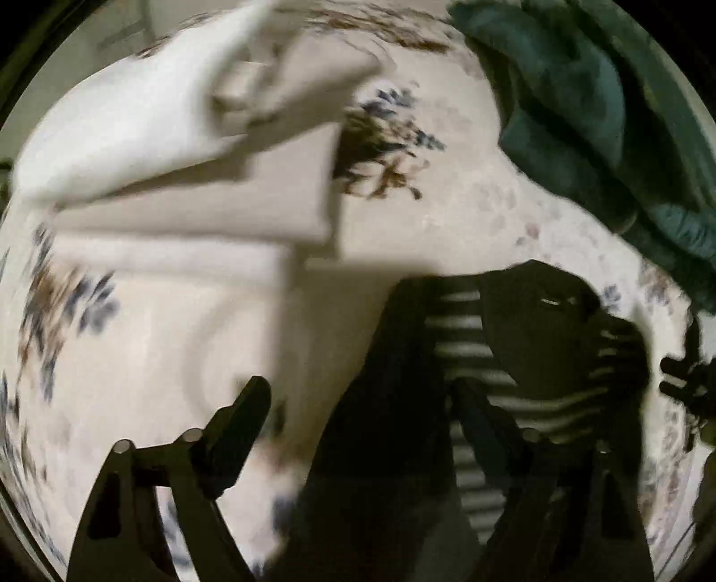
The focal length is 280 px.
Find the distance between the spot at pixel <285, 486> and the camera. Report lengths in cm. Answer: 13.9 centimeters
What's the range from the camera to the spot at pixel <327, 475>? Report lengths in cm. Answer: 13.9 centimeters
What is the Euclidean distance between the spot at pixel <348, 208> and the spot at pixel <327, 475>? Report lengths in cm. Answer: 18.6 centimeters
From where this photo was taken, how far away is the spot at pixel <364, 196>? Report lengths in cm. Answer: 20.4 centimeters
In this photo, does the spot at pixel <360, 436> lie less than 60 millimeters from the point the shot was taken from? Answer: no
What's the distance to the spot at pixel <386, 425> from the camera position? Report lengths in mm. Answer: 152 millimeters
